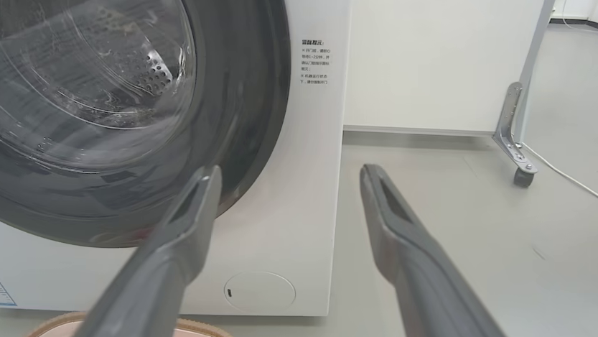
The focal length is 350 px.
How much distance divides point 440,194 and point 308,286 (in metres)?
0.525

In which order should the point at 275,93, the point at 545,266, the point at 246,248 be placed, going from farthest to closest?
the point at 545,266, the point at 246,248, the point at 275,93

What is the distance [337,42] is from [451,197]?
2.234ft

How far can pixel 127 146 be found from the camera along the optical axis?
0.421 metres

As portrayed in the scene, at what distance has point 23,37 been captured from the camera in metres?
0.391

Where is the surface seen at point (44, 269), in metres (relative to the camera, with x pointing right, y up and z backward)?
(-0.373, -0.148, -0.514)

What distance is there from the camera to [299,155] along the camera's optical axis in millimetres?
418

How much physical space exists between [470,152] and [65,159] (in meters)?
1.067

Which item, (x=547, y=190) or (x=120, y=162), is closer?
(x=120, y=162)

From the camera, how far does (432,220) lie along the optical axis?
0.817 meters

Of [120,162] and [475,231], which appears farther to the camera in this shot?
[475,231]

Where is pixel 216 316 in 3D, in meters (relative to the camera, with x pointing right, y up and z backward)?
(-0.142, -0.253, -0.607)

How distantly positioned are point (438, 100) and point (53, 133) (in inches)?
35.59

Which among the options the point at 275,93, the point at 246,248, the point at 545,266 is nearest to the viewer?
the point at 275,93

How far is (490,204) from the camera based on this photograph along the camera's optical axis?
871 millimetres

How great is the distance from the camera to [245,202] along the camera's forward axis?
1.482 ft

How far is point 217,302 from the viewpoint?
1.813ft

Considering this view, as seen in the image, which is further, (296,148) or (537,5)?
(537,5)

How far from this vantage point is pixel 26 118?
42.5 centimetres

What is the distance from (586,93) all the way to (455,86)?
3.535ft

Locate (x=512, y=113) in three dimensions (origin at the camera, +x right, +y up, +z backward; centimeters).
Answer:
(60.5, 15.8, -99.3)

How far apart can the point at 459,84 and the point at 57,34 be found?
0.916 m

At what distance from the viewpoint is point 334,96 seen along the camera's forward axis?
38.2 cm
